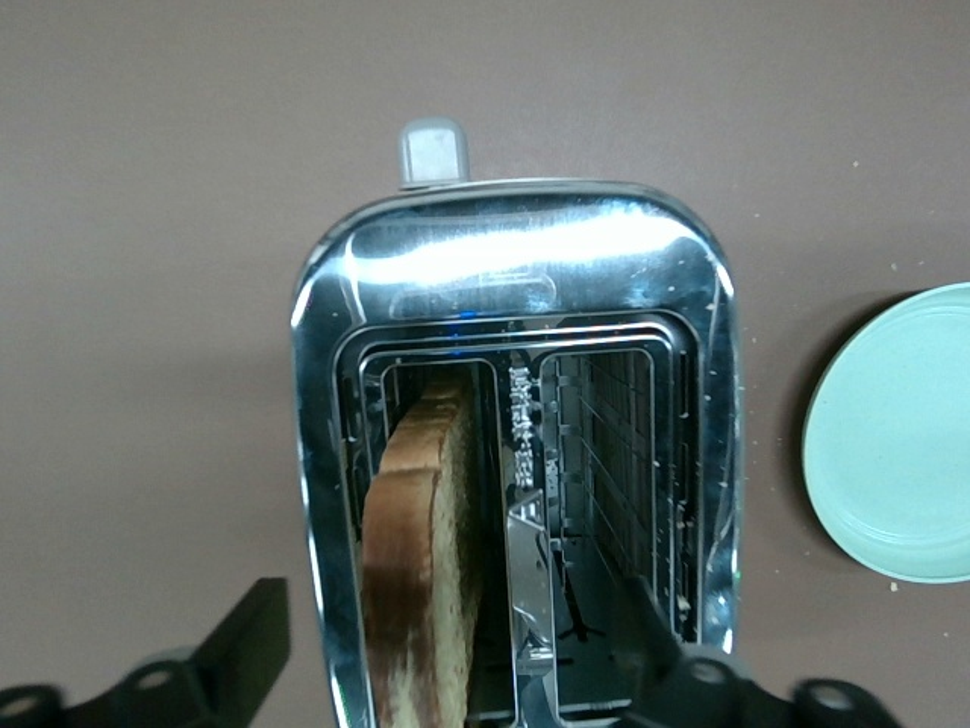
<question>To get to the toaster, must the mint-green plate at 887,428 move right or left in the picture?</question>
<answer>left</answer>
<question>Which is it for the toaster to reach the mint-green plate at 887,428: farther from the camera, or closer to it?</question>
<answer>farther</answer>
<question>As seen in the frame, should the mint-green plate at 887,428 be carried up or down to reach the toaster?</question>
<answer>up</answer>
